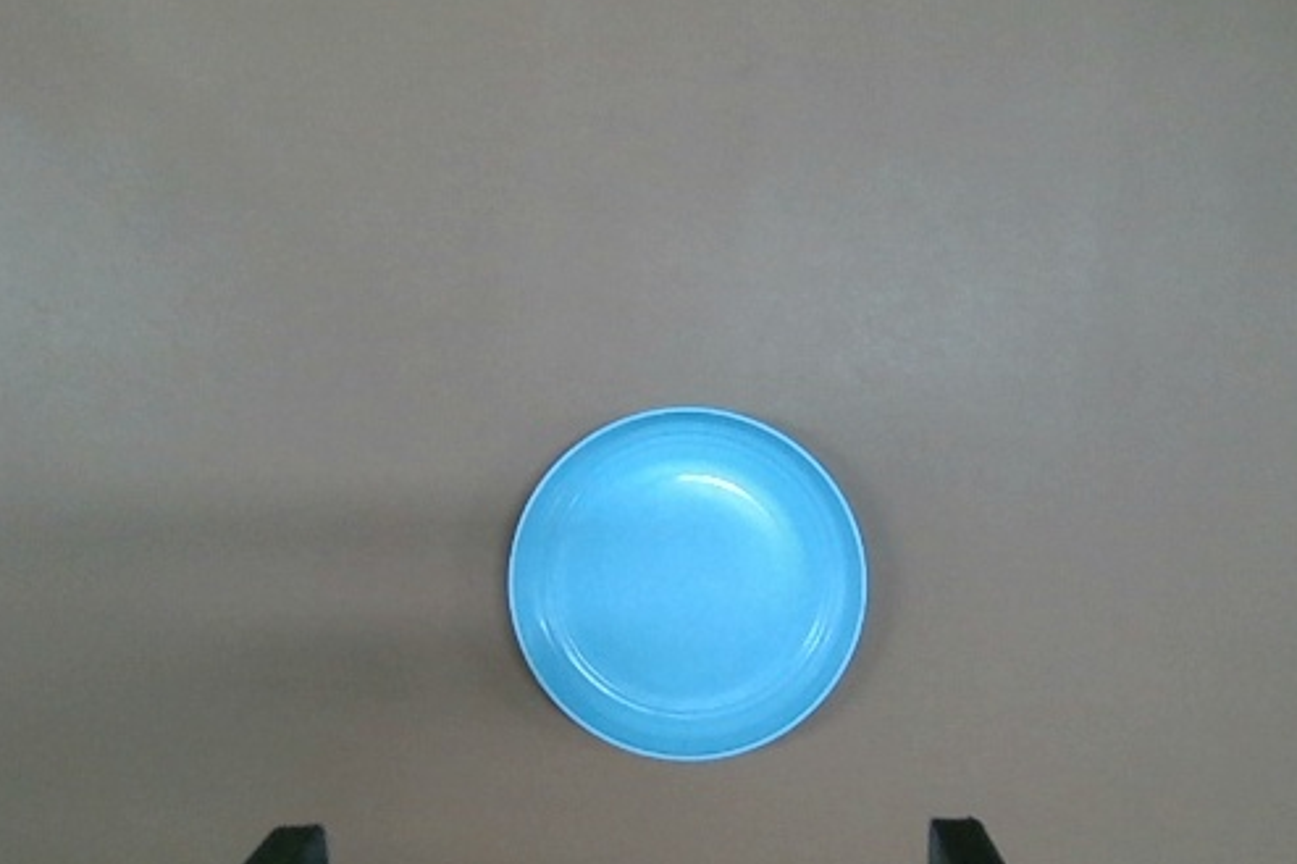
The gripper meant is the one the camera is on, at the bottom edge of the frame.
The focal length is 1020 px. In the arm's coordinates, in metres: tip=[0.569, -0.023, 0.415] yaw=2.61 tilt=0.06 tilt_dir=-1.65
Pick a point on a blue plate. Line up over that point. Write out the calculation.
Blue plate: at (689, 573)
Where the gripper would land: (693, 528)
Error right in the picture: about -0.002 m
Error up in the picture: about -0.026 m
Picture right, in the arm's axes = (cos(yaw), sin(yaw)) = (cos(2.61), sin(2.61)) = (-0.862, 0.507)
Picture up, in the arm's axes = (-sin(yaw), cos(yaw)) = (-0.507, -0.862)
Move = error right * picture right + error up * picture up = -0.002 * (-0.862, 0.507) + (-0.026) * (-0.507, -0.862) = (0.015, 0.021) m
New position = tip + move = (0.569, -0.023) + (0.015, 0.021) = (0.584, -0.002) m
Distance to move = sqrt(0.015^2 + 0.021^2) = 0.026 m
Lined up already (within 0.02 m)? 0.026 >= 0.02, so no
